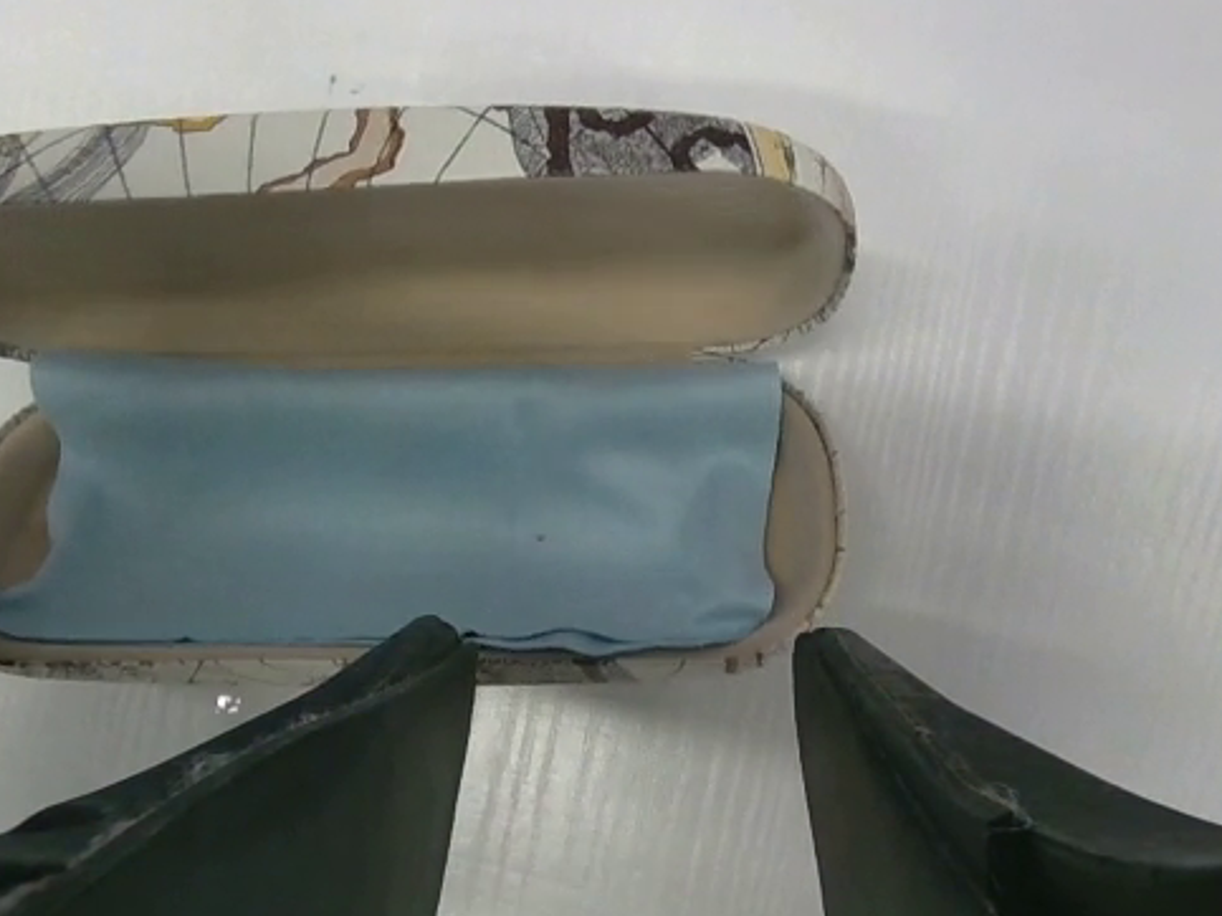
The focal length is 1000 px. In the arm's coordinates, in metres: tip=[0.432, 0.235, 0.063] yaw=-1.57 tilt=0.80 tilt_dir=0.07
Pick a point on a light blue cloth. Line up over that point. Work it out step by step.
Light blue cloth: pixel (547, 507)
Spot straight below the gripper: (638, 627)
Offset right in the image ≈ -0.016 m
Offset up in the image ≈ 0.020 m
Image right, in the arm's axes = (cos(yaw), sin(yaw)) = (cos(-1.57), sin(-1.57)) = (0.001, -1.000)
Image up, in the arm's axes = (-sin(yaw), cos(yaw)) = (1.000, 0.001)
Move = offset right · image right + offset up · image up = -0.016 · (0.001, -1.000) + 0.020 · (1.000, 0.001) = (0.020, 0.016) m
New position = tip + move = (0.432, 0.235) + (0.020, 0.016) = (0.452, 0.251) m
Length of the move = √(0.020² + 0.016²) = 0.026 m
Lined up to begin with (within 0.02 m)? 0.026 ≥ 0.02, so no
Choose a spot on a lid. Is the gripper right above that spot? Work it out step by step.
Lid: pixel (403, 246)
Spot straight below the gripper: (638, 627)
Offset right in the image ≈ -0.034 m
Offset up in the image ≈ 0.059 m
Image right, in the arm's axes = (cos(yaw), sin(yaw)) = (cos(-1.57), sin(-1.57)) = (0.001, -1.000)
Image up, in the arm's axes = (-sin(yaw), cos(yaw)) = (1.000, 0.001)
Move = offset right · image right + offset up · image up = -0.034 · (0.001, -1.000) + 0.059 · (1.000, 0.001) = (0.059, 0.034) m
New position = tip + move = (0.432, 0.235) + (0.059, 0.034) = (0.491, 0.269) m
Length of the move = √(0.059² + 0.034²) = 0.068 m
Lined up (within 0.02 m)? 0.068 ≥ 0.02, so no
